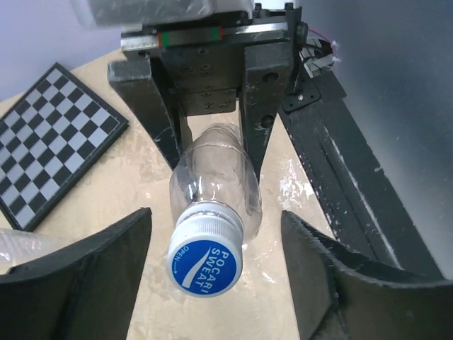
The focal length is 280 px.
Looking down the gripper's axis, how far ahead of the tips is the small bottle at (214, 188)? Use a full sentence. Moving straight along its axis, the tool tip reaches the level of the small bottle at (214, 188) after 0.7cm.
